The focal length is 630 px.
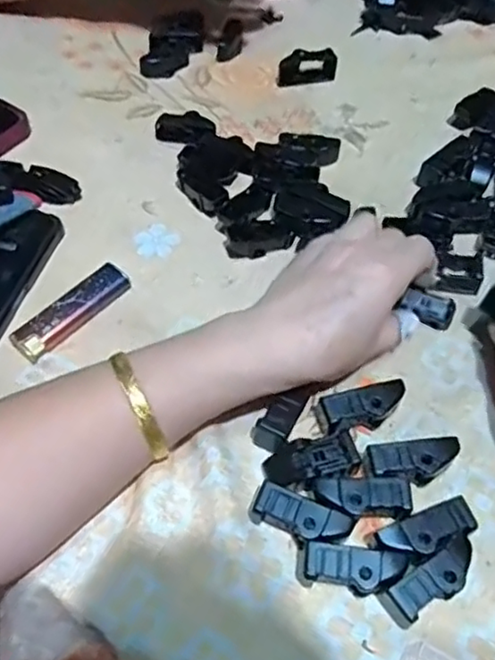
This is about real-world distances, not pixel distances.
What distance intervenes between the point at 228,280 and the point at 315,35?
0.297m

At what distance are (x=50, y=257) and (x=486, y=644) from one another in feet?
1.101

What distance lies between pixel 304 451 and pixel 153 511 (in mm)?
83

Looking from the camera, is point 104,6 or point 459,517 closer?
point 459,517

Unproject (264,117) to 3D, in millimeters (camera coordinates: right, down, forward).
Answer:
(14, -173, 509)

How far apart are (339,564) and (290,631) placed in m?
0.037

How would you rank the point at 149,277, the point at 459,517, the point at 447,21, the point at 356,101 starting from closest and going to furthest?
the point at 459,517 < the point at 149,277 < the point at 356,101 < the point at 447,21

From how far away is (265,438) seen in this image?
1.143 feet

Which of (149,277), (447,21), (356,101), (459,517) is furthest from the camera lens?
(447,21)

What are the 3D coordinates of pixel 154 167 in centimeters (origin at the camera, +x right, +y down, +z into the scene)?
(-7.0, -12.2, 46.9)

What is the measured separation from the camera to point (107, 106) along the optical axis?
0.515 m

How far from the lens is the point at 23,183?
435 mm

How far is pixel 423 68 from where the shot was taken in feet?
1.794

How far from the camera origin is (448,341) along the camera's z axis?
0.387 metres

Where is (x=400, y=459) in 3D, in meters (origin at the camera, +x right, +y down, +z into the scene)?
(0.079, 0.066, 0.325)

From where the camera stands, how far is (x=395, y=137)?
1.629 ft

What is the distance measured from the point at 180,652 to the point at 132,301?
0.205m

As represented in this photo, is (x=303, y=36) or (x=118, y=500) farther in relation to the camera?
(x=303, y=36)

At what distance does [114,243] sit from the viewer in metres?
0.428

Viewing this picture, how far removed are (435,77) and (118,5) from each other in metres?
0.326

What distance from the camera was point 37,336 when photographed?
1.234ft

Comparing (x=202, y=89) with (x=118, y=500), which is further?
(x=202, y=89)

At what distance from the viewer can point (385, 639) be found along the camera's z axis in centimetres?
29.7
